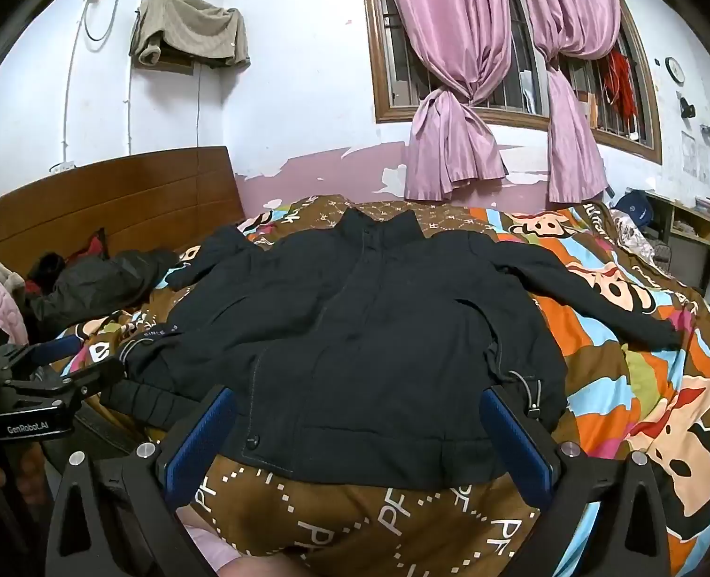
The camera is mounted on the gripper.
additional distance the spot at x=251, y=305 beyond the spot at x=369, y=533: 21 cm
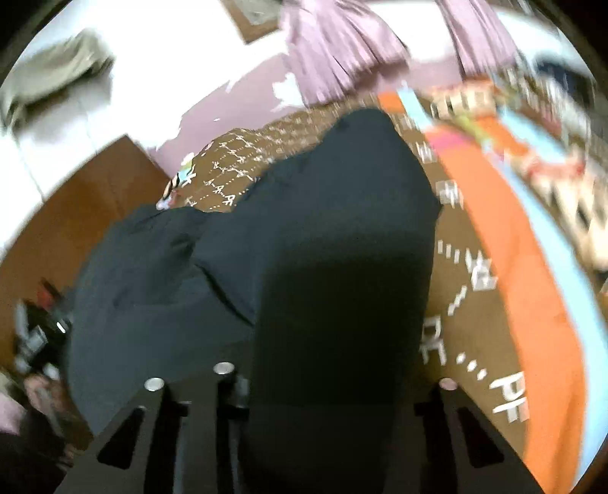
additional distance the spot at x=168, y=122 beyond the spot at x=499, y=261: 82 cm
